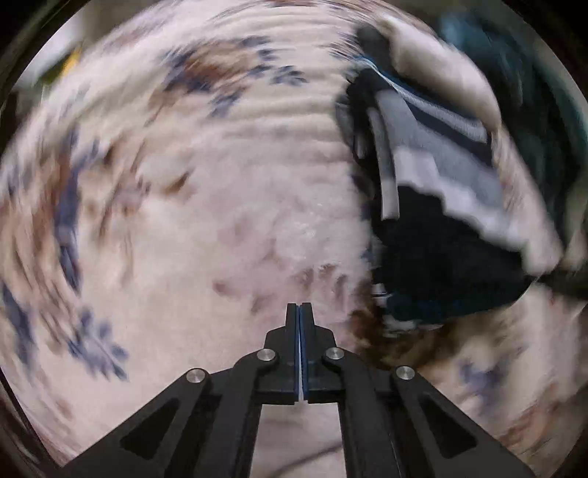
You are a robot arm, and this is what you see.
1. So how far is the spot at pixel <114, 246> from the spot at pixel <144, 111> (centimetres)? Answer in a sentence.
Taking depth into account, the spot at pixel <114, 246> and the spot at pixel <144, 111> are 15.7 centimetres apart.
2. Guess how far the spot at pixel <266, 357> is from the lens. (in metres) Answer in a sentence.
The range from the camera to the spot at pixel <266, 357> is 0.070 metres.
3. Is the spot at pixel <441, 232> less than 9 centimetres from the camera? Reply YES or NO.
NO
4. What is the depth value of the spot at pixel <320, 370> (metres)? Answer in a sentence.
From the viewpoint of this photo, the spot at pixel <320, 370> is 0.068 metres away.
